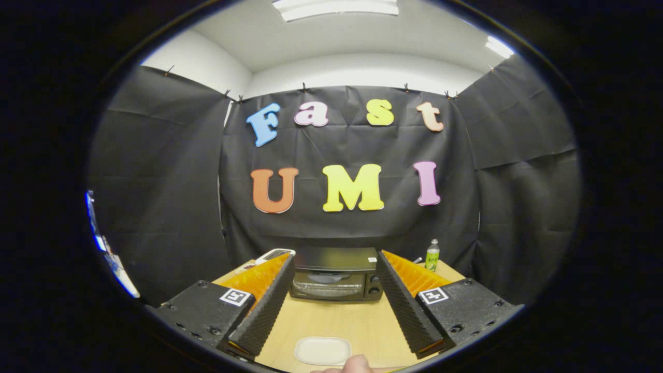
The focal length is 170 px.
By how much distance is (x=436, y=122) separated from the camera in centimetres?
100.6

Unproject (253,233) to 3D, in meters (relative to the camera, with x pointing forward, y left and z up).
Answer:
(0.958, 0.525, -0.297)

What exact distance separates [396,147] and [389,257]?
104.8 cm

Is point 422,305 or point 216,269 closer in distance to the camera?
point 422,305

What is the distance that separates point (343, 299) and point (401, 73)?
6.567ft

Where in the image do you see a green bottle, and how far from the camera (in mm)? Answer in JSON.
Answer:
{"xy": [432, 255], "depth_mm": 601}

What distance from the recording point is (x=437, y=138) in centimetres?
98.3

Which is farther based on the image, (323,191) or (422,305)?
(323,191)

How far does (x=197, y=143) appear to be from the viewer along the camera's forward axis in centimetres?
81.3

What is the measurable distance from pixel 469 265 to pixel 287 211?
1.333m

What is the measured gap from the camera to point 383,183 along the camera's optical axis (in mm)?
996

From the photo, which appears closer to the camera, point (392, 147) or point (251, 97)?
point (392, 147)

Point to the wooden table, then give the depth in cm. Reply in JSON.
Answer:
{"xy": [336, 318], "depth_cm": 39.6}

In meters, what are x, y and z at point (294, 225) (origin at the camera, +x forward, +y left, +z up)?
(0.959, 0.242, -0.215)

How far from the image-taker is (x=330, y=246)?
918 millimetres

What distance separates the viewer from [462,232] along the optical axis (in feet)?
2.820

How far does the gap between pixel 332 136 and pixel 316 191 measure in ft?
1.423

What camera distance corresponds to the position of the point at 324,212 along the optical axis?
97.4cm

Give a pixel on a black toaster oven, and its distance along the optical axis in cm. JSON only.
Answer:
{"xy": [335, 280], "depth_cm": 45.7}

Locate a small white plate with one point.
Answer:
(322,350)

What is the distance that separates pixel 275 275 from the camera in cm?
10.4
